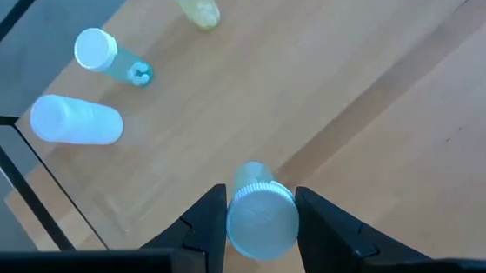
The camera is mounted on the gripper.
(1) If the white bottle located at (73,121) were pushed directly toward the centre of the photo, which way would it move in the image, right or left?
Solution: right
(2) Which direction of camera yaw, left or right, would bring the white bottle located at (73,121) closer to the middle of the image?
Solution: left
